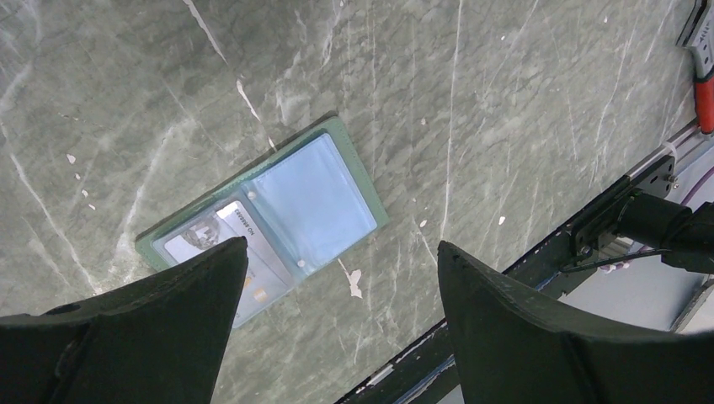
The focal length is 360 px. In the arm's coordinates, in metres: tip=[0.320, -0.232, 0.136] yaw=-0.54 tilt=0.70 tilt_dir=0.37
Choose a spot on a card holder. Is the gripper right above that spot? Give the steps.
Card holder: at (303, 195)
Spot straight below the gripper: (268, 176)
Error right in the picture: about 0.024 m
Error up in the picture: about -0.016 m
Picture right, in the arm's axes = (cos(yaw), sin(yaw)) = (cos(-0.54), sin(-0.54)) = (0.858, -0.514)
Picture up, in the arm's axes = (-sin(yaw), cos(yaw)) = (0.514, 0.858)
Move = error right * picture right + error up * picture up = 0.024 * (0.858, -0.514) + (-0.016) * (0.514, 0.858) = (0.012, -0.026) m
Target = tip + move = (0.320, -0.232) + (0.012, -0.026) = (0.332, -0.258) m
Length of the move = sqrt(0.012^2 + (-0.026)^2) = 0.029 m
Lined up (within 0.02 m)? 0.029 >= 0.02, so no
